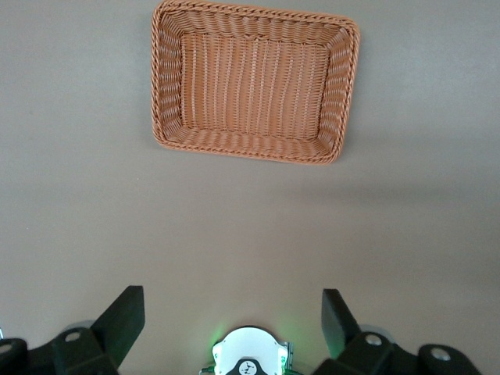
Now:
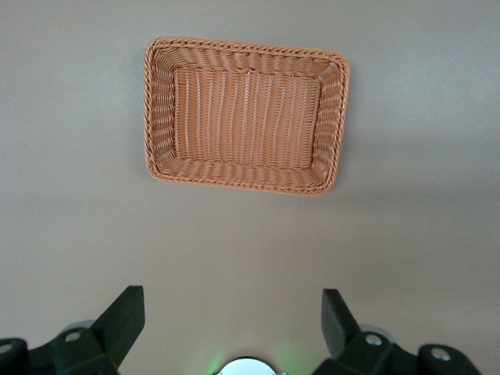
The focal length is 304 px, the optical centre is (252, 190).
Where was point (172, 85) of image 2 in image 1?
[179, 52]
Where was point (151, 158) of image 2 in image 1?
[157, 125]
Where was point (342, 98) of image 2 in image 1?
[351, 65]
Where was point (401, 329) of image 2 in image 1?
[401, 300]
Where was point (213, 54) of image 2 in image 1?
[221, 18]
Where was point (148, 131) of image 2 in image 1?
[155, 97]
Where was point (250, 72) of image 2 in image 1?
[258, 39]
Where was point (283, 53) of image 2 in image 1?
[293, 18]
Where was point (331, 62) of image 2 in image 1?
[341, 28]
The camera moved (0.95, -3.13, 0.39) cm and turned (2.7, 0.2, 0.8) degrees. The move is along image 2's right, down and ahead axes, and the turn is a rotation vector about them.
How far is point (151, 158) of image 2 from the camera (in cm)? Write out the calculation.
Match in image 1: (157, 125)
Lens distortion: small
Without the rotation = (157, 125) rotated by (-2.7, -0.2, -0.8) degrees = (156, 141)
Parallax in y = 141 - 158 = -17 px
Pixels from centre = 141 - 190 = -49 px
Depth = (focal length × move down - pixels from centre × move ahead) / parallax = (304 × (-3.13) - (-49) × 0.39) / (-17) = (-951.52 - (-19.11)) / (-17) = -932.41 / (-17) = 54.8 cm
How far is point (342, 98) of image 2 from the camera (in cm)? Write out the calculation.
Match in image 1: (351, 65)
Lens distortion: small
Without the rotation = (351, 65) rotated by (-2.7, -0.2, -0.8) degrees = (346, 80)
Parallax in y = 80 - 98 = -18 px
Pixels from centre = 80 - 190 = -110 px
Depth = (focal length × move down - pixels from centre × move ahead) / parallax = (304 × (-3.13) - (-110) × 0.39) / (-18) = (-951.52 - (-42.9)) / (-18) = -908.62 / (-18) = 50.5 cm
